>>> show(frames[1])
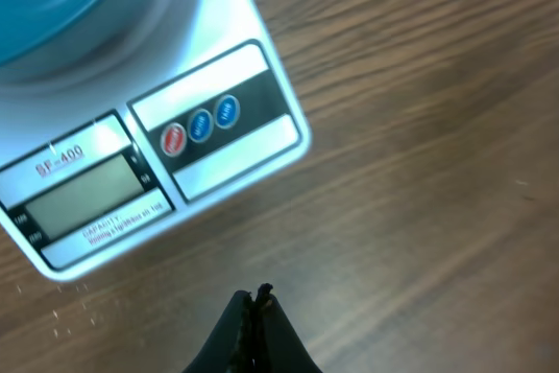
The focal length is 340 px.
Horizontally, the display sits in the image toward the left.
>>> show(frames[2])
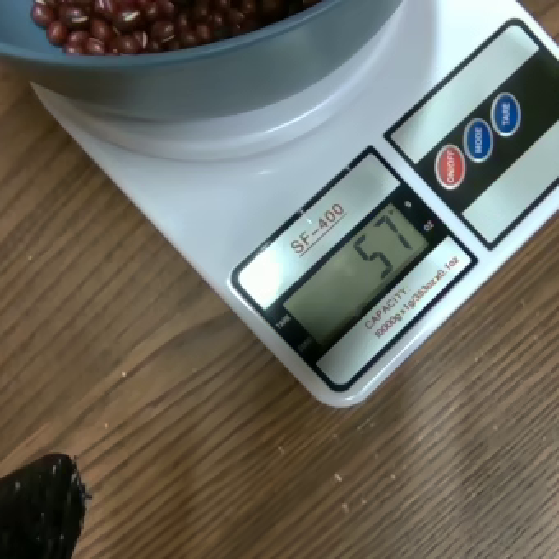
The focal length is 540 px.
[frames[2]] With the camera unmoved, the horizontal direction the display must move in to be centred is left.
